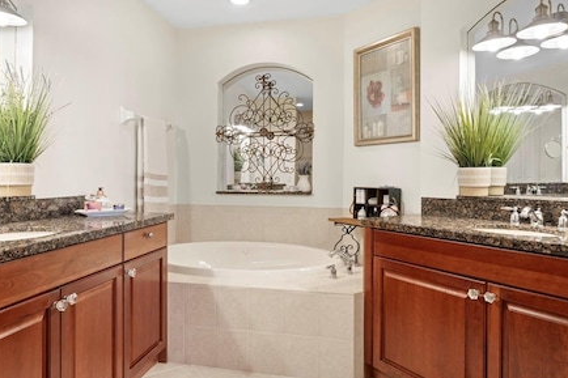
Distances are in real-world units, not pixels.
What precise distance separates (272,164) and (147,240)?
1.74 meters

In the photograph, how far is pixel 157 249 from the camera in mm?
2145

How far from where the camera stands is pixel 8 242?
120cm

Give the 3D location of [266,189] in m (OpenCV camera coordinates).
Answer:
(-0.17, 0.00, 3.55)

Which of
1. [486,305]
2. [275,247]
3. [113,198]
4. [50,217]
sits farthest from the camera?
[275,247]

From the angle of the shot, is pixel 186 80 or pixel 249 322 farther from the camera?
pixel 186 80

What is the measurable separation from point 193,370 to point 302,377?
2.03 feet

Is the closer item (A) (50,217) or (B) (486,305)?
(B) (486,305)

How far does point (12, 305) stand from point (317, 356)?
1512 millimetres

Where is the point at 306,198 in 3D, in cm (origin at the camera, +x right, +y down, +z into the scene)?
(19, 8, 343)

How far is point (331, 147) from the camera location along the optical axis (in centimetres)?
337

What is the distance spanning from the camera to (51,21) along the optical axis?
80.1 inches

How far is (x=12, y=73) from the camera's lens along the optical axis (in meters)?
1.83

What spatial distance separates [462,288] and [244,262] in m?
2.06

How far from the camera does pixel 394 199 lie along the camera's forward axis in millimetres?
2876

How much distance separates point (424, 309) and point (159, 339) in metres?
1.41

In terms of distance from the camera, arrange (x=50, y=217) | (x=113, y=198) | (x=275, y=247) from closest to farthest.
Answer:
(x=50, y=217) → (x=113, y=198) → (x=275, y=247)

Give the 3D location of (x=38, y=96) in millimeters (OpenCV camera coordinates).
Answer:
(-1271, -481, 1938)

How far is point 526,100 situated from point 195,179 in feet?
8.54

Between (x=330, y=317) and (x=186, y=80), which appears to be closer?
(x=330, y=317)

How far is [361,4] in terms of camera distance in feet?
10.2

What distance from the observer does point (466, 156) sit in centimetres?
221

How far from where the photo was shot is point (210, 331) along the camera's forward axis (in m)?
2.26
